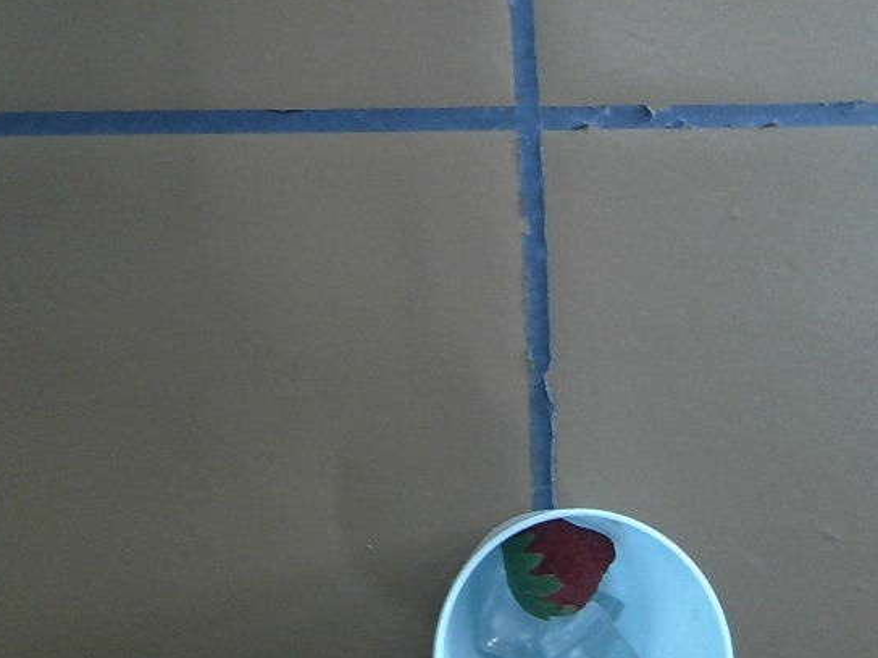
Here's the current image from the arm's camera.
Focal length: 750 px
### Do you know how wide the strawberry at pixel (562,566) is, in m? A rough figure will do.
0.04 m

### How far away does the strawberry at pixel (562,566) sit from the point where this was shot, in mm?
256 mm

